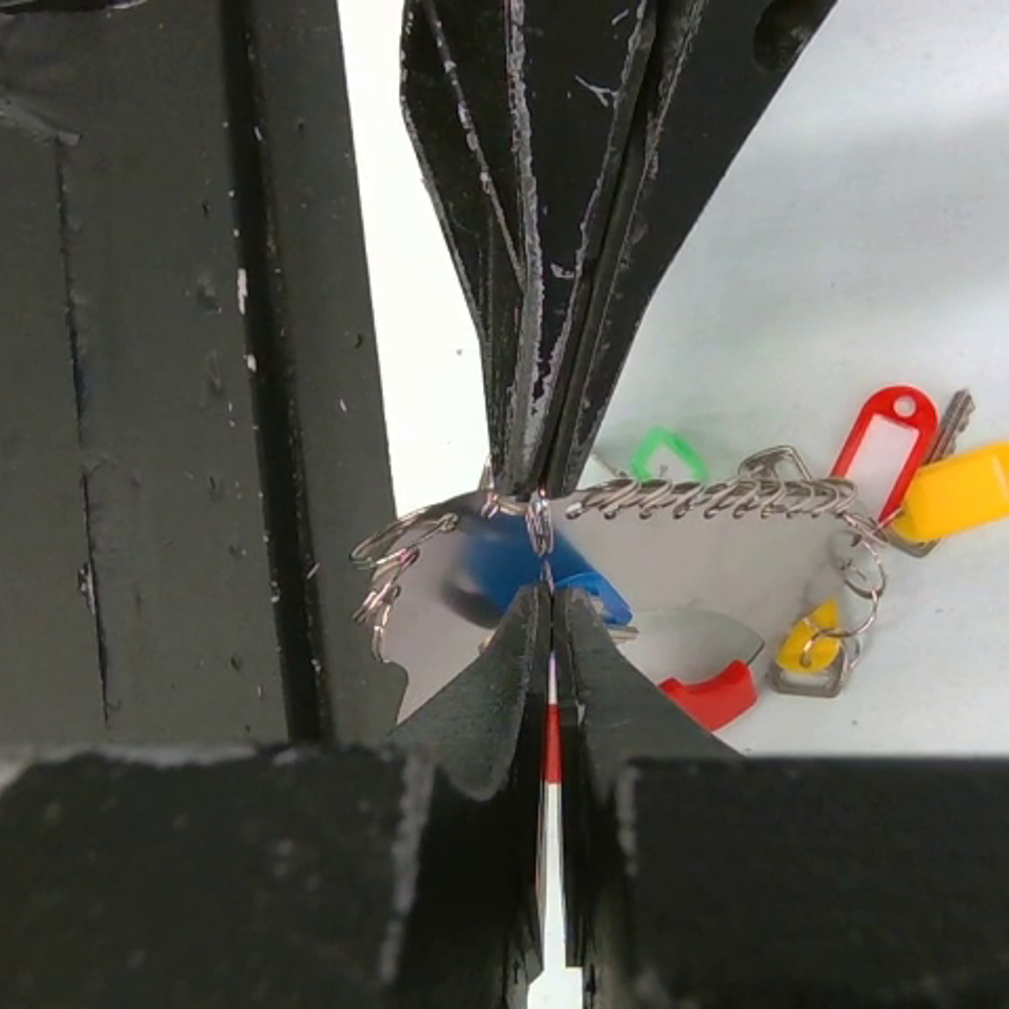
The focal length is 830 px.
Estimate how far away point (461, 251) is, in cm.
14.7
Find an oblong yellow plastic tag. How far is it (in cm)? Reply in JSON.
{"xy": [982, 484], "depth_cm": 24.8}
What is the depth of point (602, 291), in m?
0.120
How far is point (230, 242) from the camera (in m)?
0.274
